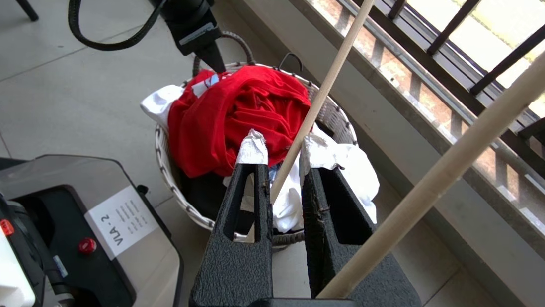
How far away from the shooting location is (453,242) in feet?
2.850

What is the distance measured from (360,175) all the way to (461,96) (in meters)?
0.393

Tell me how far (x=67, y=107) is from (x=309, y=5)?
743 millimetres

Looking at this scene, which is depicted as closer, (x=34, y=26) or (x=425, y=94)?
(x=425, y=94)

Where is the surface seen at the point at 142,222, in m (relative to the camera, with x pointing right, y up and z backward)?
(-0.233, -0.123, -0.570)

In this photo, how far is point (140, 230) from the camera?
1.848 feet

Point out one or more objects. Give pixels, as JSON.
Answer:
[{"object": "hanger", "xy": [330, 80]}]

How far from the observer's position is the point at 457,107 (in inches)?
29.90

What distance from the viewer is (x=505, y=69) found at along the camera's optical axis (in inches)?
26.48

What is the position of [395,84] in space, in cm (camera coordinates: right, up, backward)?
(28.3, 15.9, -76.9)

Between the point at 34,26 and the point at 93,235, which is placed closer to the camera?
the point at 93,235

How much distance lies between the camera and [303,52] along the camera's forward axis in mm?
985

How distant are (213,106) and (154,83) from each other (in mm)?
594

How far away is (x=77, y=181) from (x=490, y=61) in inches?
34.47

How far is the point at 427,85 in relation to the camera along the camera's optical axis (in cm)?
77.9

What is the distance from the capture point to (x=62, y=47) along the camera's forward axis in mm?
1007

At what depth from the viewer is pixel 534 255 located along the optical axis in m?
0.684

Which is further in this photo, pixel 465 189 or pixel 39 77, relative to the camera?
pixel 39 77
